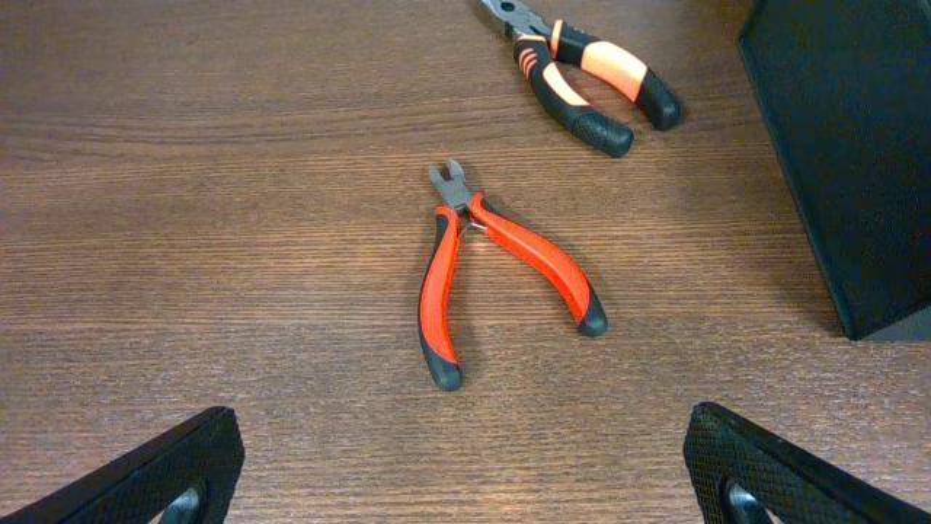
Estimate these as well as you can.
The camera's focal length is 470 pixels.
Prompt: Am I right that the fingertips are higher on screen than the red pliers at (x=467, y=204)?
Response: No

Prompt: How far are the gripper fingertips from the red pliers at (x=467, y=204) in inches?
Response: Around 5.3 inches

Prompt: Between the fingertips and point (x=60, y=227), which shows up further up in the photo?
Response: Point (x=60, y=227)

